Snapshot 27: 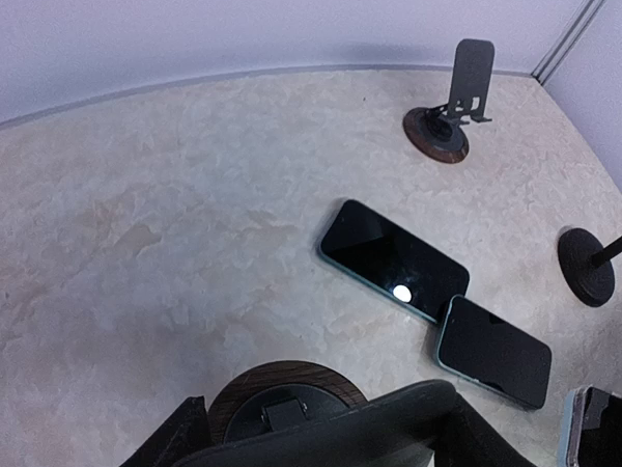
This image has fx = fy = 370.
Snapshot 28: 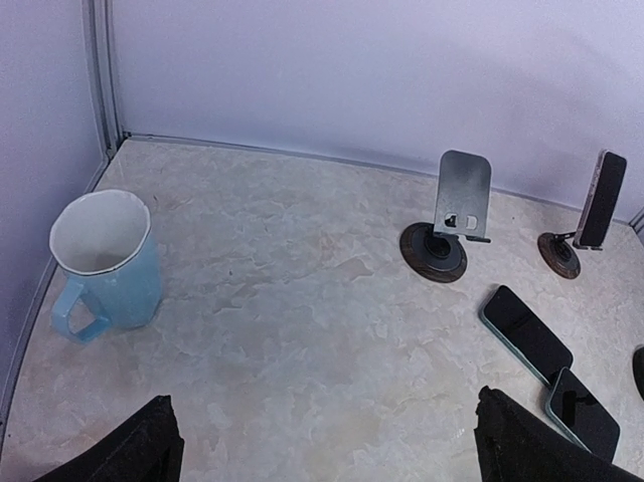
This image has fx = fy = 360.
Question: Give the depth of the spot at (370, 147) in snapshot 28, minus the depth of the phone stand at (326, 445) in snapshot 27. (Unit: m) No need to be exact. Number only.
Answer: 0.47

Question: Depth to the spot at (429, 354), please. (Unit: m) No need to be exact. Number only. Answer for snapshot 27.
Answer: 0.30

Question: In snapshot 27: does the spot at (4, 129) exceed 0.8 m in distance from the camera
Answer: no

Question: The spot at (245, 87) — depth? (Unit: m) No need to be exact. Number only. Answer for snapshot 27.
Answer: 0.41

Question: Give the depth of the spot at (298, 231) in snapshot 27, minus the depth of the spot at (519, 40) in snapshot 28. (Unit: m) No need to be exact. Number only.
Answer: -0.06

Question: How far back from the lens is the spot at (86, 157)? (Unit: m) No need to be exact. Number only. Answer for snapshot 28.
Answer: 0.42

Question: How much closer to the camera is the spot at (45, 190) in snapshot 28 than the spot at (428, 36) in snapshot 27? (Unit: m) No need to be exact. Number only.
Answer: 0.17

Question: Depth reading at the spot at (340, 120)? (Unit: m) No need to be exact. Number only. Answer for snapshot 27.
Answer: 0.42

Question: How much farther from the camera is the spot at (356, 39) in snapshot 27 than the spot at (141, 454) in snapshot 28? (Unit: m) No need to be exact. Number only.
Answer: 0.39

